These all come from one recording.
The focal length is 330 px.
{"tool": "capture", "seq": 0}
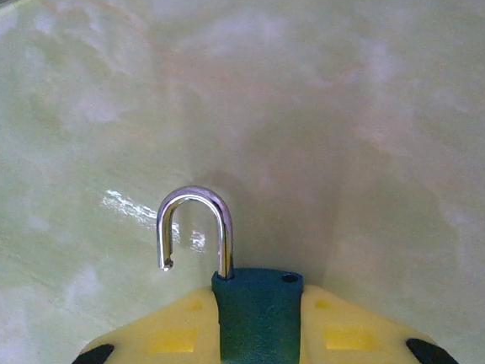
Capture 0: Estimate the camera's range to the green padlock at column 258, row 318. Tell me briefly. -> It's roughly 8.4 centimetres from the lens.
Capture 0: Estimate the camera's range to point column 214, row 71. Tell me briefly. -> Depth: 8.8 centimetres.
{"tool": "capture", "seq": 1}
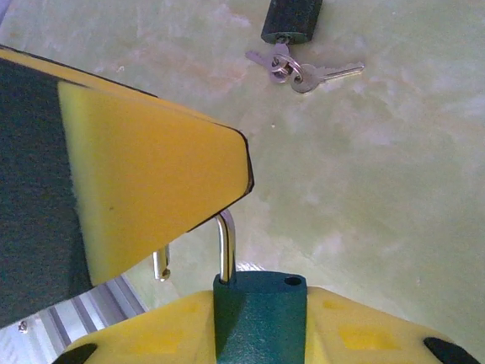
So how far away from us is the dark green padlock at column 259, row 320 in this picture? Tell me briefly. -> Approximately 8.4 centimetres.
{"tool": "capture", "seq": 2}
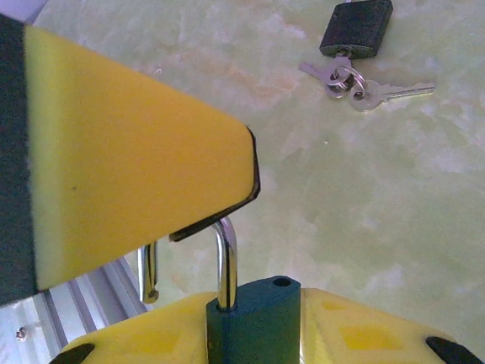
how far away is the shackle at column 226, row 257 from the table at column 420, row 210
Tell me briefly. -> Somewhere around 10.6 centimetres.
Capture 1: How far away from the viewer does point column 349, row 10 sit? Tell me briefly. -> Close to 17.3 centimetres.
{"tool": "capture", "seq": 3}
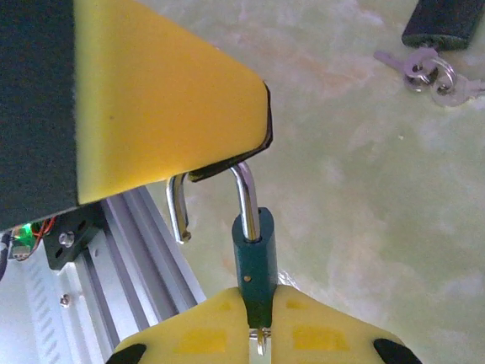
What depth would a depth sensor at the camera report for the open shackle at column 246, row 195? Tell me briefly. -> About 7.7 centimetres.
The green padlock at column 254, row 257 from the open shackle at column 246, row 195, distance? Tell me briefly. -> The distance is about 1.6 centimetres.
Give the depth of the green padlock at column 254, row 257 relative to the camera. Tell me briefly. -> Approximately 8.2 centimetres.
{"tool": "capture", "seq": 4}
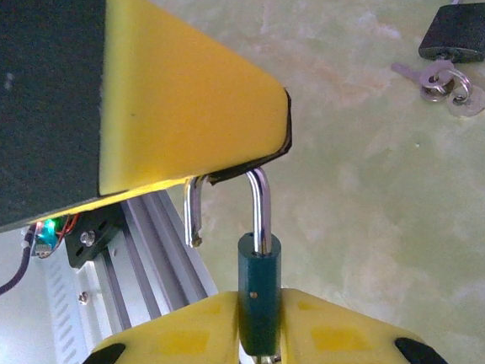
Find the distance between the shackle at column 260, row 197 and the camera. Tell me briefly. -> The camera is 7.8 centimetres from the shackle at column 260, row 197.
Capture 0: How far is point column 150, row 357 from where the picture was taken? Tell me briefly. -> 6.1 centimetres.
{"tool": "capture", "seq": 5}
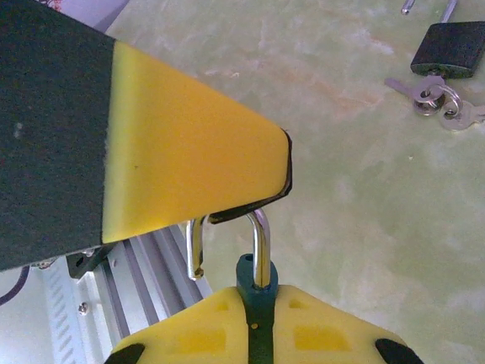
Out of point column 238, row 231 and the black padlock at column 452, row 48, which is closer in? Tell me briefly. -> I'd say the black padlock at column 452, row 48.
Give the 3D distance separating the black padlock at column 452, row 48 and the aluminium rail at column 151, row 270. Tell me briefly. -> About 25.1 centimetres, straight-line.
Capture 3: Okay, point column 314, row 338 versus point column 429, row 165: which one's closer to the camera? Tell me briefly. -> I'd say point column 314, row 338.
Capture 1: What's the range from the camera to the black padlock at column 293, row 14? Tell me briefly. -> 17.7 centimetres.
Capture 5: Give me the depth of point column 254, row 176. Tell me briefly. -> Approximately 6.8 centimetres.
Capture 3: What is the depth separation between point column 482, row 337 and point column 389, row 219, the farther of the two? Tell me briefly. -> Looks like 3.1 centimetres.
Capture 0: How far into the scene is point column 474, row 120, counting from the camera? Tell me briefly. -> Somewhere near 7.8 centimetres.
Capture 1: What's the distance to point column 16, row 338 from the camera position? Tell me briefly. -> Approximately 30.3 centimetres.
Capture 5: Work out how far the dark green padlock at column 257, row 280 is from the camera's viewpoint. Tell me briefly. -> 8.7 centimetres.
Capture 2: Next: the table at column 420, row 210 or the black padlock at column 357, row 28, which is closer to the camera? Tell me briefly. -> Looks like the table.
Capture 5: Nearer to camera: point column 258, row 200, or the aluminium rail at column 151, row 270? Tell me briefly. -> point column 258, row 200
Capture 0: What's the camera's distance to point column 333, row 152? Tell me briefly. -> Roughly 8.6 centimetres.
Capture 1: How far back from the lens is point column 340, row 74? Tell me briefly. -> Around 17.0 centimetres.
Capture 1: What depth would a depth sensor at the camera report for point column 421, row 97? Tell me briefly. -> The depth is 14.7 centimetres.
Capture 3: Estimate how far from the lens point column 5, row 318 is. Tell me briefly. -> Depth: 33.0 centimetres.
